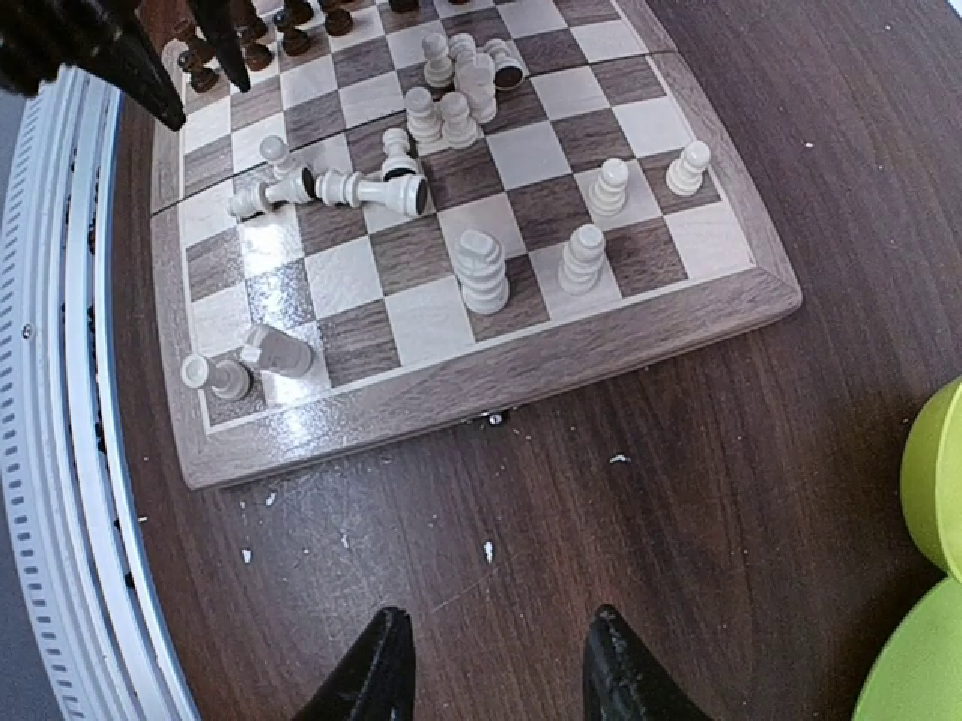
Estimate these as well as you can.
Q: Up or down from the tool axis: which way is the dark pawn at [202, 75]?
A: up
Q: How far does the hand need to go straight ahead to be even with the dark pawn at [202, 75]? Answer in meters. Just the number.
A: 0.210
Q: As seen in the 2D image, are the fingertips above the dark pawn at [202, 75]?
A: No.
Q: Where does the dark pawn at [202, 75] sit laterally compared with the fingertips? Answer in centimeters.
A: left by 16.5
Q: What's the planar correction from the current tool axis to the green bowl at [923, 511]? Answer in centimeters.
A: right by 19.0, then down by 4.0
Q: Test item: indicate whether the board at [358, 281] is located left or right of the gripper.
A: left
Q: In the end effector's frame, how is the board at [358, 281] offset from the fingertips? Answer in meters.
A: left by 0.056, then up by 0.033, then forward by 0.139
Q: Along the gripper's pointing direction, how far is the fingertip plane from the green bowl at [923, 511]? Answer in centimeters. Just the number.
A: 5.9
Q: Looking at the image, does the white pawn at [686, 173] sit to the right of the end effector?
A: Yes.
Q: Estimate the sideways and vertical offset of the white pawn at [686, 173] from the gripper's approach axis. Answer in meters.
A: right by 0.080, then up by 0.080
